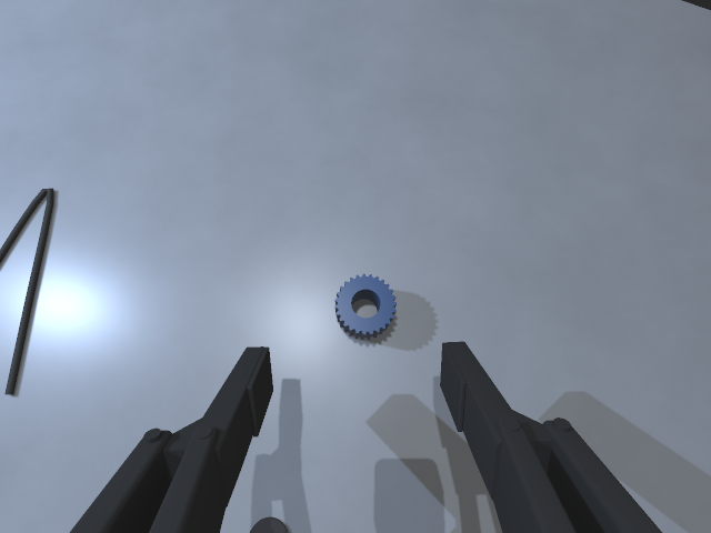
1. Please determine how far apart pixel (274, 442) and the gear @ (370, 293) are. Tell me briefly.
Pixel (274, 442) and the gear @ (370, 293) are 9.9 cm apart.
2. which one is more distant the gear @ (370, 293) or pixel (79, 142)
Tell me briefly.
Measured from the camera, the farther of the gear @ (370, 293) and pixel (79, 142) is pixel (79, 142).
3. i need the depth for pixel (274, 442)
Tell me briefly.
Seen from the camera, pixel (274, 442) lies at a depth of 20.4 cm.
